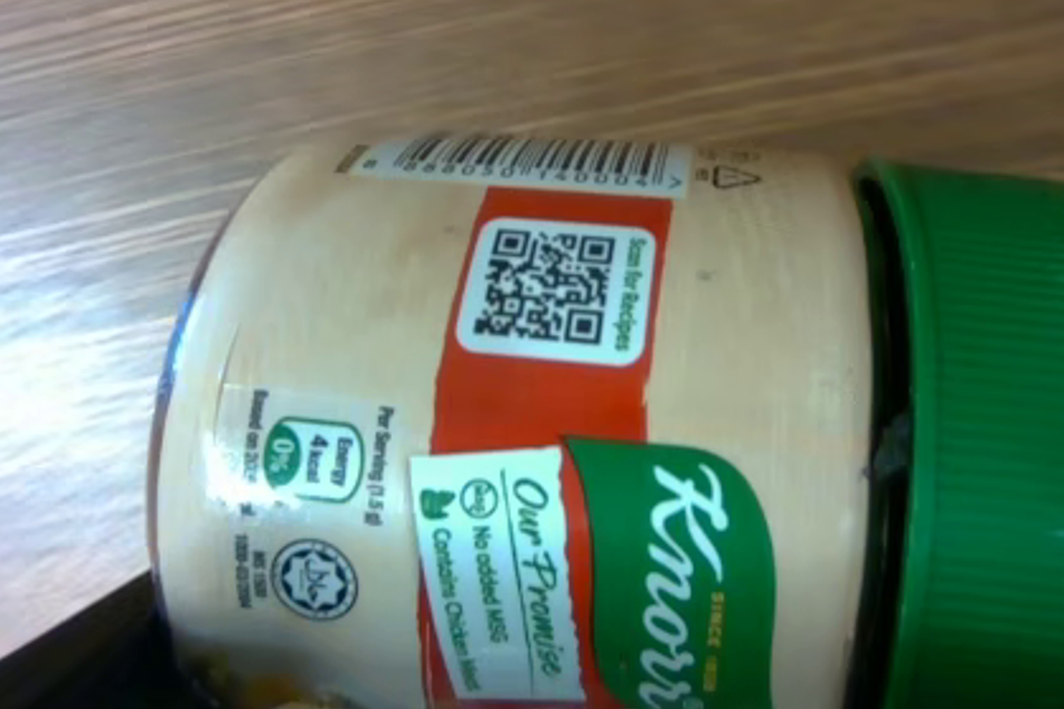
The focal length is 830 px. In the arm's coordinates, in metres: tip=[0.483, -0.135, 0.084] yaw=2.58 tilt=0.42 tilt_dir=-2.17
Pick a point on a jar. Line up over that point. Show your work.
Jar: at (671, 435)
Going straight down, the gripper lands at: (625, 572)
Error right in the image ≈ 0.003 m
Error up in the image ≈ 0.023 m
Image right, in the arm's axes = (cos(yaw), sin(yaw)) = (cos(2.58), sin(2.58)) = (-0.846, 0.533)
Image up, in the arm's axes = (-sin(yaw), cos(yaw)) = (-0.533, -0.846)
Move = error right × image right + error up × image up = 0.003 × (-0.846, 0.533) + 0.023 × (-0.533, -0.846) = (-0.015, -0.018) m
New position = tip + move = (0.483, -0.135) + (-0.015, -0.018) = (0.468, -0.153) m
Distance to move = √((-0.015)² + (-0.018)²) = 0.023 m
Lined up before moving (within 0.02 m)? 0.023 ≥ 0.02, so no
